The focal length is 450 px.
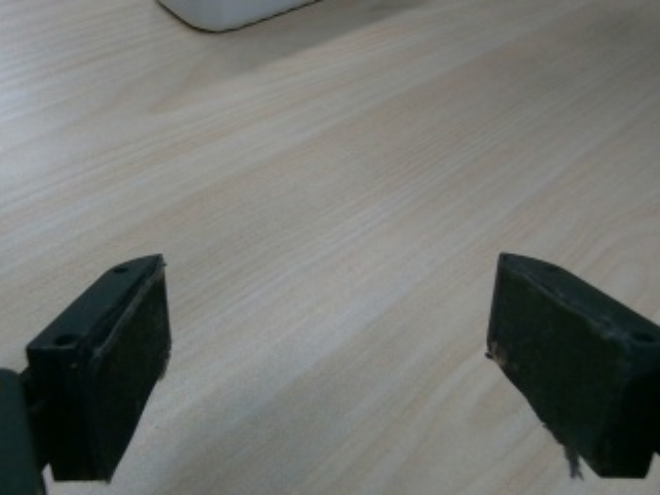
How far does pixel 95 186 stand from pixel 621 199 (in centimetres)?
22.5

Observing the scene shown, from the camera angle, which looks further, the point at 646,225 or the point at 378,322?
the point at 646,225

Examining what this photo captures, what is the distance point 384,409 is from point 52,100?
18.8cm

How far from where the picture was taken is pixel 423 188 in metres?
0.193

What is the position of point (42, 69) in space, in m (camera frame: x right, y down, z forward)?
(-0.136, -0.085, 0.200)

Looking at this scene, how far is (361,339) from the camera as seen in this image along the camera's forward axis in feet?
0.483

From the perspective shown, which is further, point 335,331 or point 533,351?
point 335,331

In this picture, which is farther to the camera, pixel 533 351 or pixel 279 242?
pixel 279 242

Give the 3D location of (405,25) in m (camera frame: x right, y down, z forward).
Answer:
(0.045, -0.134, 0.275)

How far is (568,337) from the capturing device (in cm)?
7.9

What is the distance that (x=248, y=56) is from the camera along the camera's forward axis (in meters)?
0.231

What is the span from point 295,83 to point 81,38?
0.113 meters

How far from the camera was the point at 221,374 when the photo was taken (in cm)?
13.2

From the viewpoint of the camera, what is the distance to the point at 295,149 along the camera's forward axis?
0.195 m

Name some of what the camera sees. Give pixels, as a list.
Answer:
- holder [229,9]

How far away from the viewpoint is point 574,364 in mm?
78

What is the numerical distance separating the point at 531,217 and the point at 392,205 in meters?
0.059

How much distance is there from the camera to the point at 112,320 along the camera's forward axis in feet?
0.231
